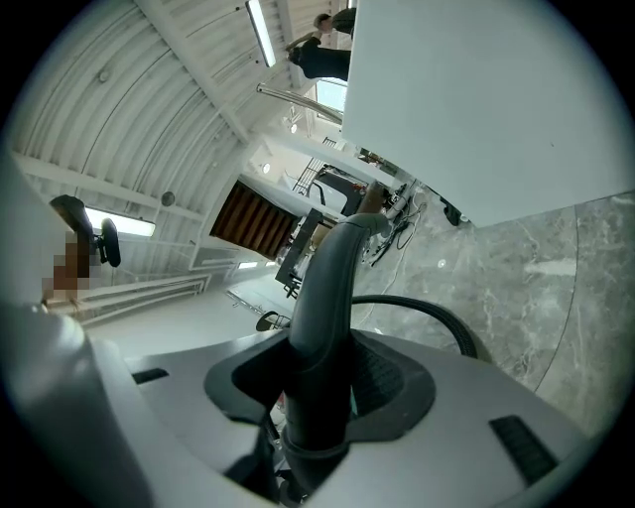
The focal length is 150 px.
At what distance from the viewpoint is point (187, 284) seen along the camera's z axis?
233.1cm

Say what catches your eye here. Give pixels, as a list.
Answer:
- curved pipe (332, 279)

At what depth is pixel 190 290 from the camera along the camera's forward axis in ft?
8.26

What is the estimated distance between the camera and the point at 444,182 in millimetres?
336

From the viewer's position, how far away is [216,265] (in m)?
3.18

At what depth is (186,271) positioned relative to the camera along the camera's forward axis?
2404 mm

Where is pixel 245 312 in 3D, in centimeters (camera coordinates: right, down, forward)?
(-179.1, 134.5, 329.4)

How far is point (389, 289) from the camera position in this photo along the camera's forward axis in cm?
85.1

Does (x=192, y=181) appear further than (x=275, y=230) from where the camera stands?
No

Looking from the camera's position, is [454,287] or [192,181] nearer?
[454,287]

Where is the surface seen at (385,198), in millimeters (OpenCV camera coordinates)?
(588, -516, 1243)

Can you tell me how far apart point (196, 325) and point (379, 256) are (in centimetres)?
299.2

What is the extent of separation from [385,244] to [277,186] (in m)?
2.21

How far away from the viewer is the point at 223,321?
2557 millimetres

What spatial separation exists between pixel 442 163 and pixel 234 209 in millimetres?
3536

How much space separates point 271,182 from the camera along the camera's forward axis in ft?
8.30

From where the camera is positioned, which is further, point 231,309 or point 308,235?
point 231,309

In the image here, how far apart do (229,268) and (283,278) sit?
9.535 feet
